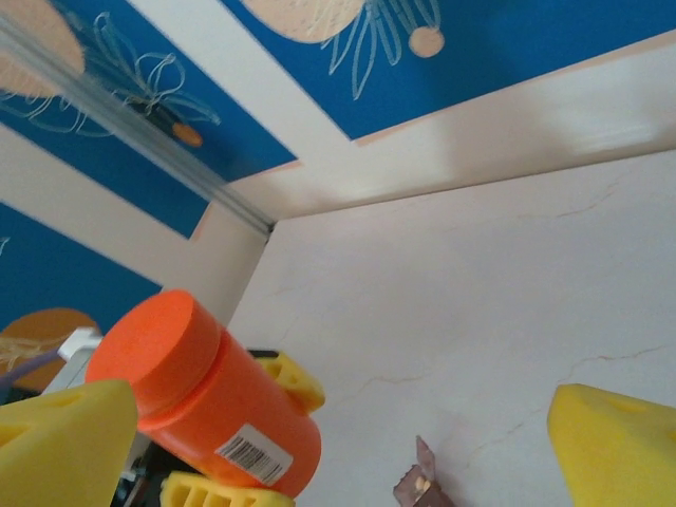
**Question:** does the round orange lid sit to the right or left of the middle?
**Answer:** Left.

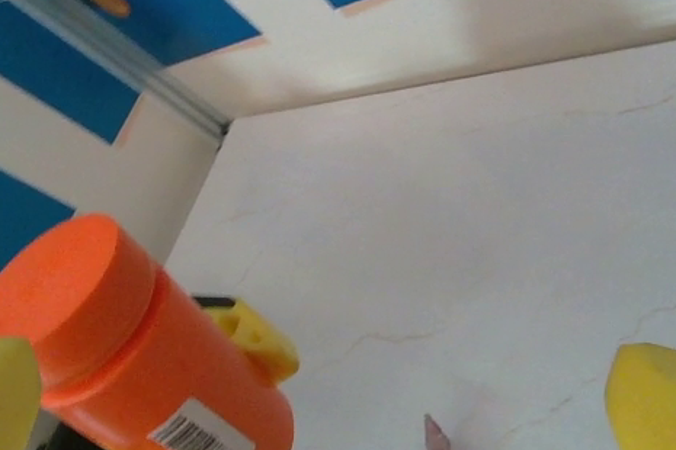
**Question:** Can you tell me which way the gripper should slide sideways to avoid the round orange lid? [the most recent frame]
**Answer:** Right.

